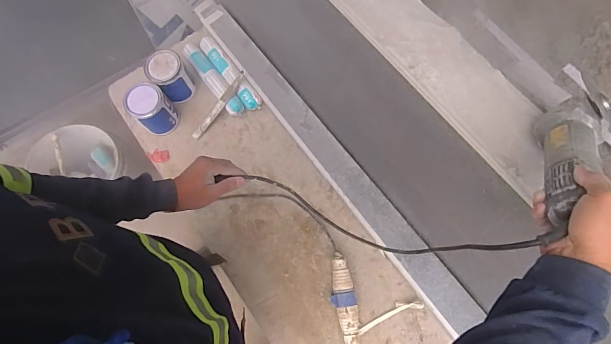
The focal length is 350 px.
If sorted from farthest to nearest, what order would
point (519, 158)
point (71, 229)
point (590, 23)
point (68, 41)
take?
point (68, 41) → point (590, 23) → point (519, 158) → point (71, 229)

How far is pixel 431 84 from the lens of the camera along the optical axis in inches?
23.11

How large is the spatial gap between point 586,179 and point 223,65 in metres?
0.905

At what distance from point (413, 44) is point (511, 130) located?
21.4 centimetres

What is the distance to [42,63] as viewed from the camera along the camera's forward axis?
1290 millimetres

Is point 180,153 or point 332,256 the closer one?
point 332,256

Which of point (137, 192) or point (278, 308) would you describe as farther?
point (278, 308)

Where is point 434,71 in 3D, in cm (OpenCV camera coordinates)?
(21.4, -16.8, 58.9)

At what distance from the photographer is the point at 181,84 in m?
1.018

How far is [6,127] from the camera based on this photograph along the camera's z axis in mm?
1315

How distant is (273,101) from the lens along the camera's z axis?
1008 mm

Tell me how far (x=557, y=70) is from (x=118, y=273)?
2.825 feet

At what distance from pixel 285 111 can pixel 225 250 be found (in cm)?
41.1

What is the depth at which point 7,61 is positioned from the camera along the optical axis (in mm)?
1268

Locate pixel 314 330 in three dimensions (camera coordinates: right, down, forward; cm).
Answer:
(2.2, 38.4, 85.4)

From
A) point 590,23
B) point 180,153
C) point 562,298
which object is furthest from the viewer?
point 180,153

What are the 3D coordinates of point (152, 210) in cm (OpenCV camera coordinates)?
(-24.5, 6.1, 56.6)

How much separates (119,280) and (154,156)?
79.0 centimetres

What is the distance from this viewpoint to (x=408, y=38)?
0.614 m

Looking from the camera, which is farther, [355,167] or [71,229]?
[355,167]

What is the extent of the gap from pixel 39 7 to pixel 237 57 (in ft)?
2.389

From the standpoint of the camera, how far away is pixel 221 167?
0.573 meters

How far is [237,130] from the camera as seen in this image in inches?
39.97
